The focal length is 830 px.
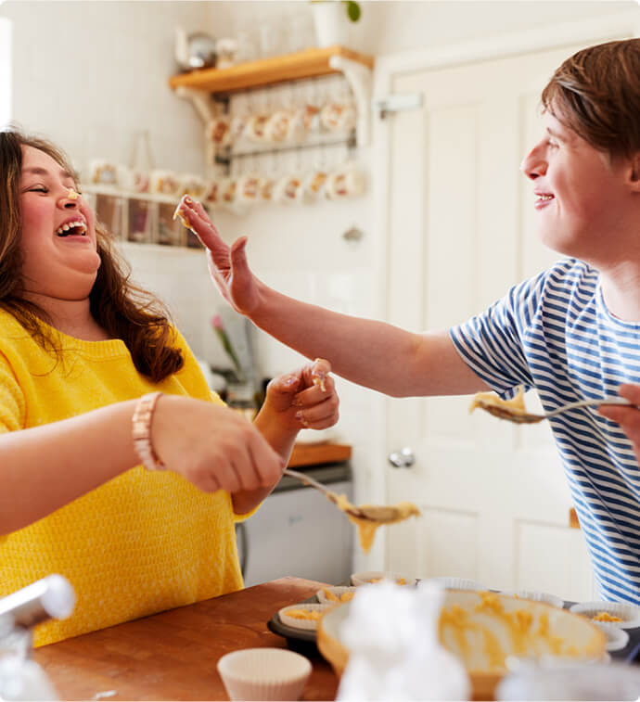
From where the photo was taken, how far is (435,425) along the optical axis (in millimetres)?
3107

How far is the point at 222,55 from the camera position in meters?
3.52

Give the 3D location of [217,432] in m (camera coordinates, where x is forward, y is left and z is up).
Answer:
(0.89, 0.11, -0.09)

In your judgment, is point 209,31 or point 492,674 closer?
point 492,674

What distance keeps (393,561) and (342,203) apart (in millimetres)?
1429

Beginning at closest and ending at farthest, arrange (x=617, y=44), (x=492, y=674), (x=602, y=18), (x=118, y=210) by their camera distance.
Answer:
1. (x=492, y=674)
2. (x=617, y=44)
3. (x=602, y=18)
4. (x=118, y=210)

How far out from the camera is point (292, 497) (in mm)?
3072

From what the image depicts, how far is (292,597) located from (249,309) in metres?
0.52

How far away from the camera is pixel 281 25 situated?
11.2ft

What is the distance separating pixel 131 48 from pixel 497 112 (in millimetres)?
1528

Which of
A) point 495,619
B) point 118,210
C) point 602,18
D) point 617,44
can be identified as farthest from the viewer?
point 118,210

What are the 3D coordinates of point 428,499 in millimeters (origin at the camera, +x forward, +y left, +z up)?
(3104, -405, -552)

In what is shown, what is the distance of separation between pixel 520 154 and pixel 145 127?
1565 millimetres

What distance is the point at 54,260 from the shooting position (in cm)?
138

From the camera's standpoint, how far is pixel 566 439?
136 cm

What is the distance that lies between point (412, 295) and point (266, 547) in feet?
3.53

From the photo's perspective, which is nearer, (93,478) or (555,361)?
(93,478)

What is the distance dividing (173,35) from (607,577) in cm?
306

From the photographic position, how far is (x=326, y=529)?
10.7 ft

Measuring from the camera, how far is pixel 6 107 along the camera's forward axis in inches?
117

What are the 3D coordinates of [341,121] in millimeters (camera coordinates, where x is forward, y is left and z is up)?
(3264, -85, 900)

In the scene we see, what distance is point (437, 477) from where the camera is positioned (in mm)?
3088
